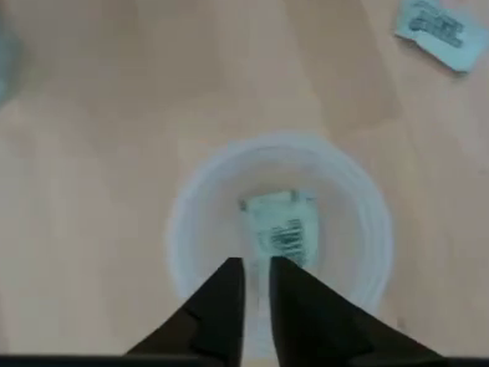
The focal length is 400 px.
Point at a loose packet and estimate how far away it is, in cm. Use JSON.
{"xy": [443, 29], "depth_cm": 23.8}
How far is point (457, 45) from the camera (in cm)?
23.6
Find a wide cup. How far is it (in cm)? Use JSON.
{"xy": [366, 228], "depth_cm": 19.2}
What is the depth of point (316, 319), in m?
0.070
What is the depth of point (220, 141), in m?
0.249
